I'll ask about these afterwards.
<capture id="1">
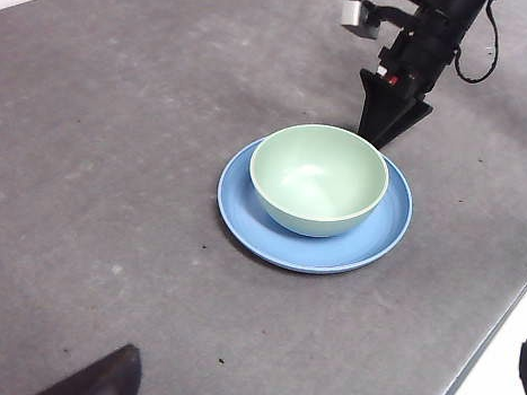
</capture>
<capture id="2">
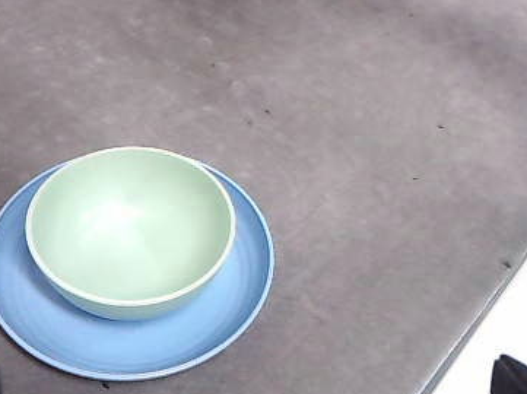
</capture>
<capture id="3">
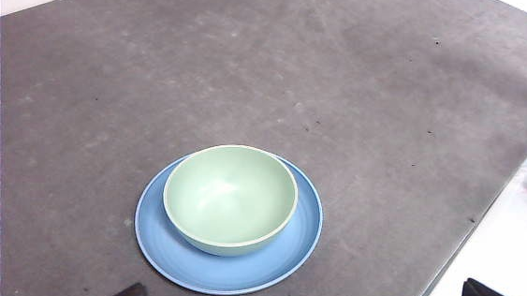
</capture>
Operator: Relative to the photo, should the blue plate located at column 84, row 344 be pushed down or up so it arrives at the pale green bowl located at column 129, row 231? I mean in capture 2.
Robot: up
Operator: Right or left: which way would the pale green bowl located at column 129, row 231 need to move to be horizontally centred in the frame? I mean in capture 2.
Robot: right
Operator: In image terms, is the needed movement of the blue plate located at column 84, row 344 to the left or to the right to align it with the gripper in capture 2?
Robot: right
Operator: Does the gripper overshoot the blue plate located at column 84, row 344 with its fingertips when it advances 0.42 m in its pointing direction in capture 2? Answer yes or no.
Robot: yes
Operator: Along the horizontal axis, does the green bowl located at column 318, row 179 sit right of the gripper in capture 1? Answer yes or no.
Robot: no
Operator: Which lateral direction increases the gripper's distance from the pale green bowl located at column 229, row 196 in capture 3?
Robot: right
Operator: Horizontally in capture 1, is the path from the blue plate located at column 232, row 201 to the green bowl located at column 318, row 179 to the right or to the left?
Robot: right
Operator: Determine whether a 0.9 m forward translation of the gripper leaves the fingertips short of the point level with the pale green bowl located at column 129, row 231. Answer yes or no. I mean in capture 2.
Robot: no
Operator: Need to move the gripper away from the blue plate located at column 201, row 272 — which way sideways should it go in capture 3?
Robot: right
